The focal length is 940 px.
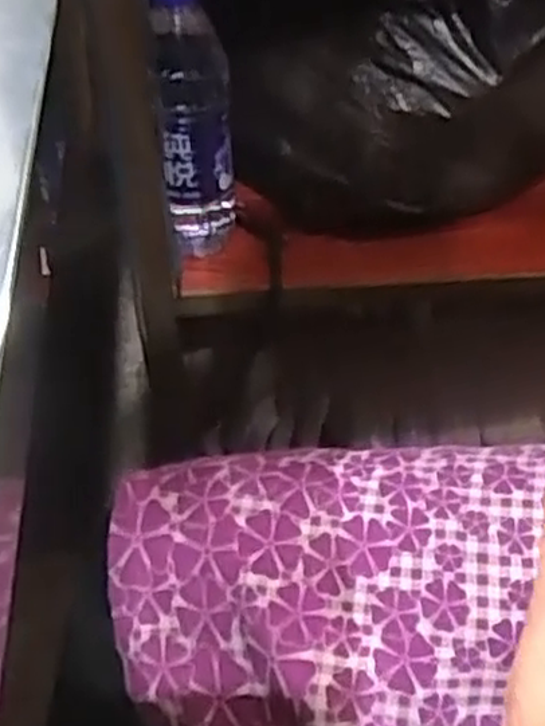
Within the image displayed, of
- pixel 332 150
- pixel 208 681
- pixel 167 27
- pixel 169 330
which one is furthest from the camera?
pixel 169 330

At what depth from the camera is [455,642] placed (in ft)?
1.242

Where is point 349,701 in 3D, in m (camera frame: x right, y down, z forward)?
(0.031, 0.130, 0.372)

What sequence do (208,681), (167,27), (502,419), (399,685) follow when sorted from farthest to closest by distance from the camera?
(502,419) > (167,27) > (208,681) > (399,685)

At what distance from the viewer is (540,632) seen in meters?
0.178

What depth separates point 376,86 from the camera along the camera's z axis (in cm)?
69.2

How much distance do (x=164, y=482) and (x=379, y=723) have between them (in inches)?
6.19

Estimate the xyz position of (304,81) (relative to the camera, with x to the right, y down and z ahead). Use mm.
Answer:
(26, -230, 751)

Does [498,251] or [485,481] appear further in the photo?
[498,251]

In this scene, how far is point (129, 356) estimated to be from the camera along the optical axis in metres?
1.251

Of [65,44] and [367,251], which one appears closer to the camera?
[65,44]

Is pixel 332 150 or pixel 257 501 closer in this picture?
pixel 257 501

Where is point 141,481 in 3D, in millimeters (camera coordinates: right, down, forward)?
(-61, 56, 463)

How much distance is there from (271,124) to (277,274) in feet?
0.421

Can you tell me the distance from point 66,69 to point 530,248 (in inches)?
15.60

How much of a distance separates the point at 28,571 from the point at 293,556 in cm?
75.7

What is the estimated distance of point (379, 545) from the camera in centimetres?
41.0

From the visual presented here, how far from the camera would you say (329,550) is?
413mm

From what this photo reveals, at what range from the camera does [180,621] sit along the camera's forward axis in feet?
1.393

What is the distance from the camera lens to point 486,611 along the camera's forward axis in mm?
382

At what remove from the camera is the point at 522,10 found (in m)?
0.650

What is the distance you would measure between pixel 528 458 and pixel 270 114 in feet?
1.445

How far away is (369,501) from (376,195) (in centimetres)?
38.5
